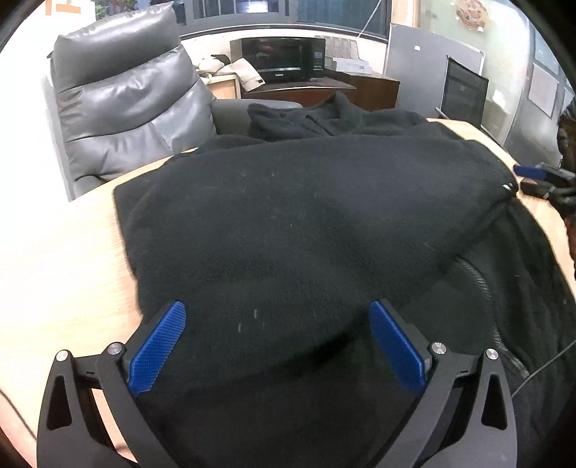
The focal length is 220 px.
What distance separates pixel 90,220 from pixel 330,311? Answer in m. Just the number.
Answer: 0.286
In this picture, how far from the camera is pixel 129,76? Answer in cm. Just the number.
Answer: 46.7
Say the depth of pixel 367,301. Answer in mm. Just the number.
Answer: 107
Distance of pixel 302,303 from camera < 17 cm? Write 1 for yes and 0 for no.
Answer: 1
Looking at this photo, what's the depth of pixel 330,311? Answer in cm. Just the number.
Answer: 10.4
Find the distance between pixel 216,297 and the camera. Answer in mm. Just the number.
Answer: 110
